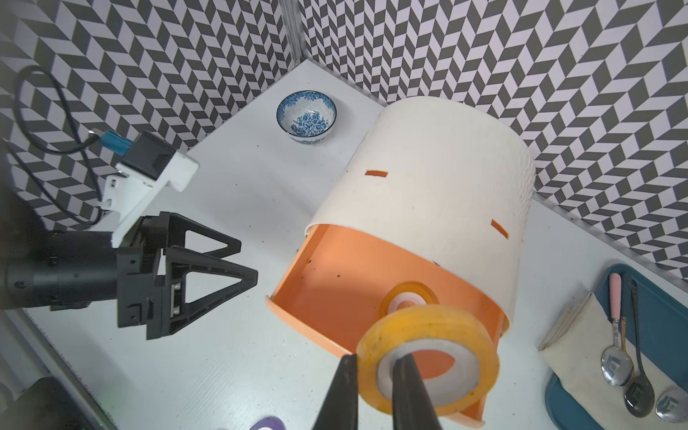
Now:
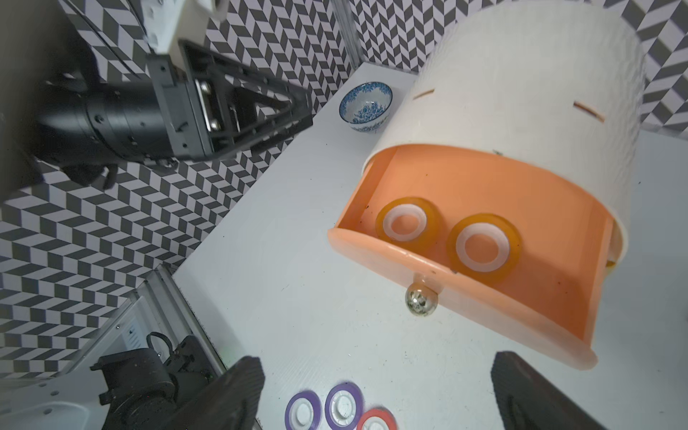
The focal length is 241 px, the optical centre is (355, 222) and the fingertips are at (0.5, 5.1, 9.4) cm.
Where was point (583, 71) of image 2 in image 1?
[494, 188]
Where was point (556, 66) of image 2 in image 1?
[478, 181]
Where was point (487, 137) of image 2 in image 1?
[428, 246]
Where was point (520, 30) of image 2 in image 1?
[449, 131]
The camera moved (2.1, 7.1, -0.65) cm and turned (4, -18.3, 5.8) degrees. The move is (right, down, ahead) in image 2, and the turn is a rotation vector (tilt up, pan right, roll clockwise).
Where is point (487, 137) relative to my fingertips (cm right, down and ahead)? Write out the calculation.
Same point in image 1: (428, 246)
Lens distortion: small
Without the rotation = (428, 246) rotated by (-4, 18.3, -5.8) degrees = (529, 256)
Shift in y = 256 - 137 = 119 px
Pixels from centre = 256 - 222 = 34 px
Depth = (focal length × move down - pixels from centre × move ahead) / shift = (241 × 7.1 - 34 × (-0.65)) / 119 = (1711.1 - (-22.1)) / 119 = 1733.2 / 119 = 14.6 cm
Right of the camera ≈ 8.1 cm
Down from the camera ≈ -4.8 cm
Offset = (right, down, depth) - fingertips = (8.1, -4.8, 14.6) - (0.5, 5.1, 9.4) = (7.6, -9.9, 5.2) cm
Between the fingers? no
